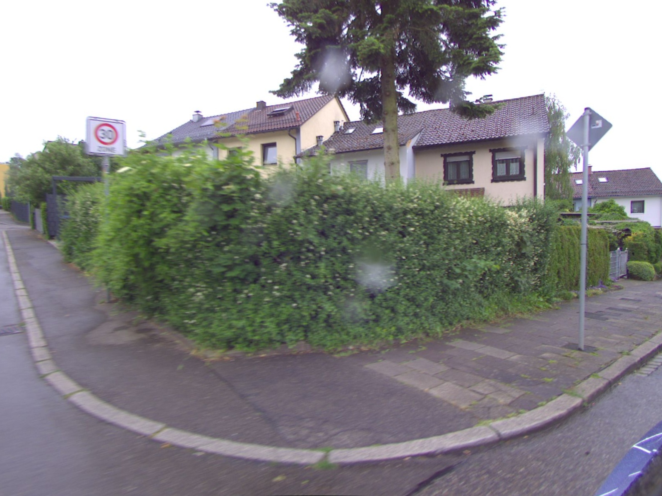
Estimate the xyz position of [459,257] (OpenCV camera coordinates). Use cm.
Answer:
(217, 15, 703)

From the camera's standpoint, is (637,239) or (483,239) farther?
(637,239)

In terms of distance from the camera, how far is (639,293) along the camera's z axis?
1165 centimetres

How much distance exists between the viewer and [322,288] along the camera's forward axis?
5.26 meters

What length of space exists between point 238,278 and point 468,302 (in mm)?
4087

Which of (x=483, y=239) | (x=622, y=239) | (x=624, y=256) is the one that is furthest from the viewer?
(x=622, y=239)

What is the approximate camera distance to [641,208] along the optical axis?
43.2 metres

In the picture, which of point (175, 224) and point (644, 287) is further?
point (644, 287)

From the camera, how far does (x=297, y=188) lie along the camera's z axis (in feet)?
16.4

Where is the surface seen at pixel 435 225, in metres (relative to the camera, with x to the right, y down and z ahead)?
(1.60, -0.34, 6.33)

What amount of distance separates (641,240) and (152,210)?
18827 millimetres

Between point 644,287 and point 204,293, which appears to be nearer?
point 204,293

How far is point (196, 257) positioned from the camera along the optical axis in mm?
5235

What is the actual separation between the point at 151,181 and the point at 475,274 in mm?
5443

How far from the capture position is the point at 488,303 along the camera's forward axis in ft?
24.0

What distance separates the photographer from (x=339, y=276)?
17.8 ft

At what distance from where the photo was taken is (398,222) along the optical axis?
5851 millimetres

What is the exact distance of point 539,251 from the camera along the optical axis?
28.8 feet

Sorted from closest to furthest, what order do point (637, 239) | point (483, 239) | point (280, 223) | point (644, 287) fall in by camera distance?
1. point (280, 223)
2. point (483, 239)
3. point (644, 287)
4. point (637, 239)

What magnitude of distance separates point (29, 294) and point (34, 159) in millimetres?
14856

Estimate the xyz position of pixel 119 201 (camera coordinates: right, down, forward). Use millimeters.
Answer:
(-2750, -580, 5233)

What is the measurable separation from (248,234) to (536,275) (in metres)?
6.61

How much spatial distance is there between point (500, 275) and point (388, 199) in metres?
3.15
